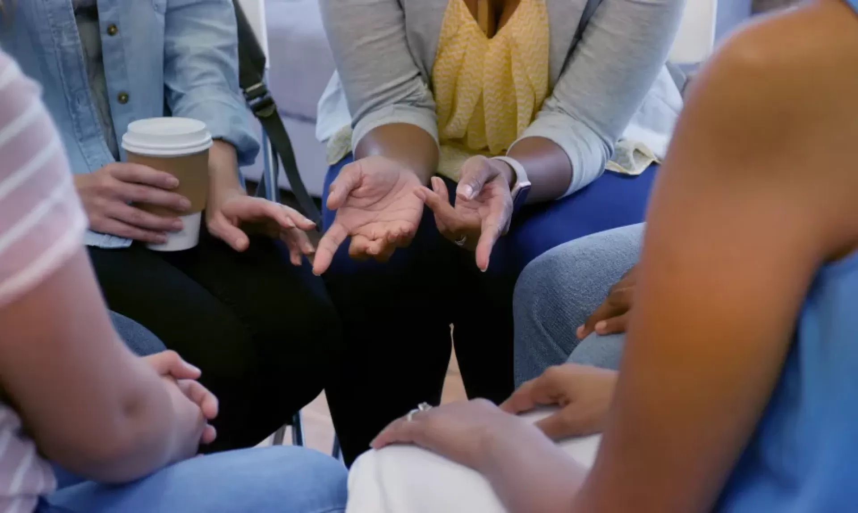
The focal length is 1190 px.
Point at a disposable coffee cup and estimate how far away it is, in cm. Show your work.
Location: (178, 162)
Edge pixels: (163, 118), (192, 246)
Size in the image = sqrt((192 - 163)**2 + (246 - 118)**2) = 131 px
True size ~ 13.1 cm
Depth = focal length * true size / size in the image = 1190 * 13.1 / 131 = 119.0 cm
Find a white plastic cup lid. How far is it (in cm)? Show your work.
Location: (166, 137)
Edge pixels: (122, 137), (211, 136)
Size in the image = sqrt((211 - 122)**2 + (137 - 136)**2) = 89 px
True size ~ 8.8 cm
Depth = focal length * true size / size in the image = 1190 * 8.8 / 89 = 117.7 cm
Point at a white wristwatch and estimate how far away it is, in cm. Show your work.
Location: (518, 184)
Edge pixels: (511, 157), (523, 206)
Size in the image = sqrt((523 - 511)**2 + (206 - 157)**2) = 50 px
True size ~ 5.5 cm
Depth = focal length * true size / size in the image = 1190 * 5.5 / 50 = 130.9 cm
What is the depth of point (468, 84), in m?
1.396
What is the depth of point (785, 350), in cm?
74.9
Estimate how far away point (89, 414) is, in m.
0.832
